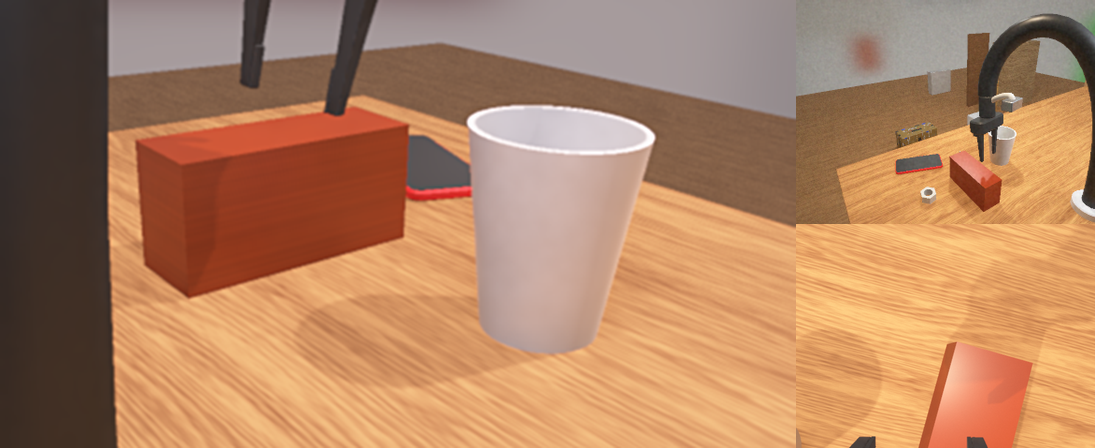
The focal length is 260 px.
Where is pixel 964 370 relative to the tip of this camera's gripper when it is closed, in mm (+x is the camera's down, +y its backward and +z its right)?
(-36, -32, 27)

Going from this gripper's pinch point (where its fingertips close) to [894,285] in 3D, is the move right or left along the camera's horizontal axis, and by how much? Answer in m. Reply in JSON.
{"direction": "left", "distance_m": 0.036}

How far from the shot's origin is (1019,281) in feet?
0.879

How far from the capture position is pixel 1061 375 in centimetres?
26.6

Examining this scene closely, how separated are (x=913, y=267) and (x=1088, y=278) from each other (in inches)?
7.16

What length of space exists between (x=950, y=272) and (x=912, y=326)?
6.5 centimetres

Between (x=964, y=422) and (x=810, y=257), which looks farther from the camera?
(x=810, y=257)

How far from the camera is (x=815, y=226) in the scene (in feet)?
0.831

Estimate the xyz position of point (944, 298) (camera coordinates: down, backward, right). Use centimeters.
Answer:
(-3.7, -26.0, -0.1)

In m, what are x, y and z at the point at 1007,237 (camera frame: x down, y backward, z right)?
(-0.100, -0.269, 0.063)

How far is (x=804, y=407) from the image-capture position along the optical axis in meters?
0.244

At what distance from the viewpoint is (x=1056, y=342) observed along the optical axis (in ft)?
0.878

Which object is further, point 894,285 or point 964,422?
point 894,285

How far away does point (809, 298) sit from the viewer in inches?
9.82

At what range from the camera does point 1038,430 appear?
26.1cm

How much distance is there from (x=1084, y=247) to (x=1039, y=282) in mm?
63

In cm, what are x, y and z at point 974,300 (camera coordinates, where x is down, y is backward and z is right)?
(-3.5, -26.3, 2.9)

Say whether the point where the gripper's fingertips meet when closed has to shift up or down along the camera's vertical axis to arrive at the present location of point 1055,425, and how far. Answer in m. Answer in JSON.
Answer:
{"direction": "down", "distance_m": 0.030}

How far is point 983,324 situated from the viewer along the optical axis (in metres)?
0.262

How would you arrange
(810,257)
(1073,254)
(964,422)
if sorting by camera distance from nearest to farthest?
(964,422) → (810,257) → (1073,254)

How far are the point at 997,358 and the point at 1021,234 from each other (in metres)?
0.154

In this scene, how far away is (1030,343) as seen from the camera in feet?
0.870

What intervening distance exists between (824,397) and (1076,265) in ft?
0.927

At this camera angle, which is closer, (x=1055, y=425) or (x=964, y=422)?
(x=964, y=422)

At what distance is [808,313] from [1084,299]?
0.899ft

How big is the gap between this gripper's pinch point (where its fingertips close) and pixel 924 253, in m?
0.181

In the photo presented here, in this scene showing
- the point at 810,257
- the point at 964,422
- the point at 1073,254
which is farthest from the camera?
the point at 1073,254
